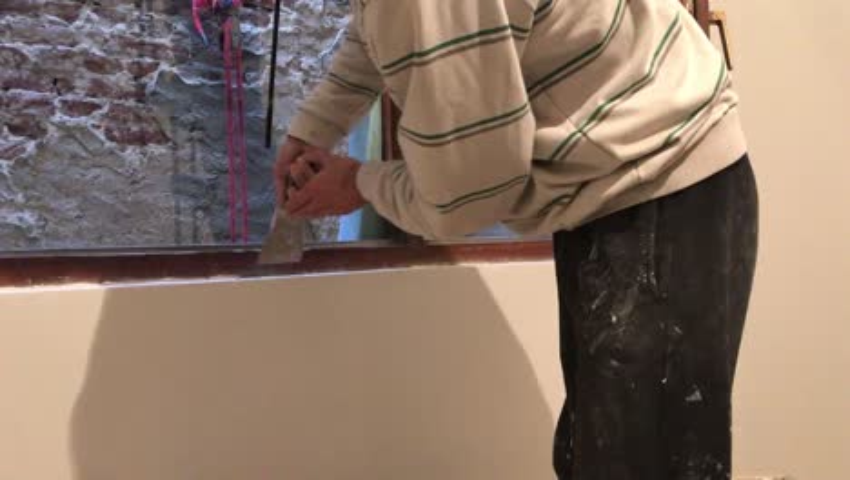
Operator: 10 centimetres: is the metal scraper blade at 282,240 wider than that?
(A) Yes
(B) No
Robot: B
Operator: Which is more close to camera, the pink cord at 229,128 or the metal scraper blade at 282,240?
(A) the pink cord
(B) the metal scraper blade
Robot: B
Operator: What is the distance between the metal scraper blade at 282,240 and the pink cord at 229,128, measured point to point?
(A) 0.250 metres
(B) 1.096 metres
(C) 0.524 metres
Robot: B
